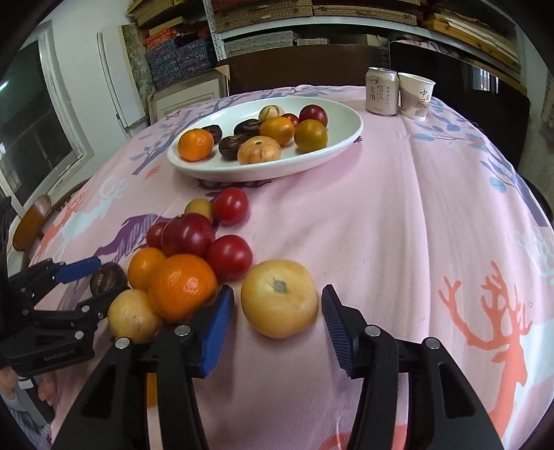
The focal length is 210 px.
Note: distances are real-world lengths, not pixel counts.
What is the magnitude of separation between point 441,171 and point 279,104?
0.281m

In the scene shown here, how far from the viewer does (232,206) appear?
0.538ft

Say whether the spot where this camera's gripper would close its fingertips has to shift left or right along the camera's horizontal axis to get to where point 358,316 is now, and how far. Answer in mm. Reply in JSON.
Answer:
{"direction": "right", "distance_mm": 34}

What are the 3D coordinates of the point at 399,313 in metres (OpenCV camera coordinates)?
(0.072, 0.046, 0.107)

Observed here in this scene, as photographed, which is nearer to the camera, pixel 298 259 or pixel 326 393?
pixel 326 393

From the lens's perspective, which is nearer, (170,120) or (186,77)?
(170,120)

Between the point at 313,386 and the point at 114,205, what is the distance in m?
0.336

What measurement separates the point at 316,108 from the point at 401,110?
206mm

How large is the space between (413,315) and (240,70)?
128.7 cm

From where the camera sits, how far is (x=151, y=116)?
3.704ft

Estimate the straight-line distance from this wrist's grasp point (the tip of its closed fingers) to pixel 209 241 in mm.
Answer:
59

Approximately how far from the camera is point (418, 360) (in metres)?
0.059

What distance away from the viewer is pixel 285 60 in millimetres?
828

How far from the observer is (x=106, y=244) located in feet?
0.639

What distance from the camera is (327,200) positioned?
18.1 centimetres

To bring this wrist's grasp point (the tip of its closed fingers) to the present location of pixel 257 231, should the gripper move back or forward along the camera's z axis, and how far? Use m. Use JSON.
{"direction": "forward", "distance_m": 0.041}

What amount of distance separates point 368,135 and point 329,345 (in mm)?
270

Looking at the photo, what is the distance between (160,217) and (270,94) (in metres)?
0.426

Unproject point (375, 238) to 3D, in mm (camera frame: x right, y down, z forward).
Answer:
(72, 2, 146)

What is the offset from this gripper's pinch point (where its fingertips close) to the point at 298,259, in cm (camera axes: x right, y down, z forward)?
(1.3, -2.1, 1.8)

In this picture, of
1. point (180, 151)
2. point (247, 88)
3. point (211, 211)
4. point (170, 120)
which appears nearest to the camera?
point (211, 211)

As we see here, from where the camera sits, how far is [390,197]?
17.1cm

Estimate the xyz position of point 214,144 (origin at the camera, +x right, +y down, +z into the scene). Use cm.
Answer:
(-9.3, -13.3, 28.1)

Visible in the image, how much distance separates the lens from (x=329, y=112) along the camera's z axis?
279 millimetres

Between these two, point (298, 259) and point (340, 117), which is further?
point (340, 117)

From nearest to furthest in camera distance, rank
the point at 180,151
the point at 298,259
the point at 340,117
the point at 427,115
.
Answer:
1. the point at 298,259
2. the point at 180,151
3. the point at 340,117
4. the point at 427,115

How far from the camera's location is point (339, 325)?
8.3 cm
